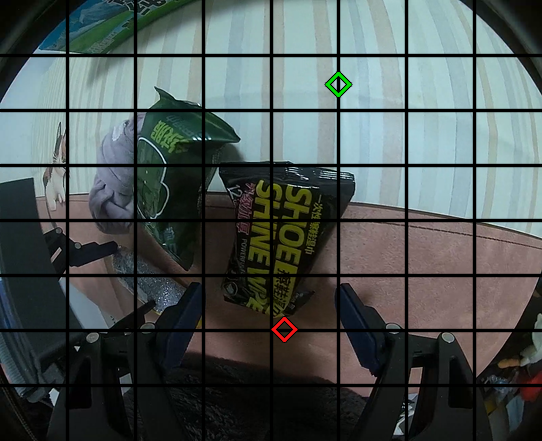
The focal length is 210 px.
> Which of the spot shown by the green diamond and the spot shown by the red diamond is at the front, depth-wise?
The spot shown by the green diamond.
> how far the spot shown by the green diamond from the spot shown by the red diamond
196 mm.
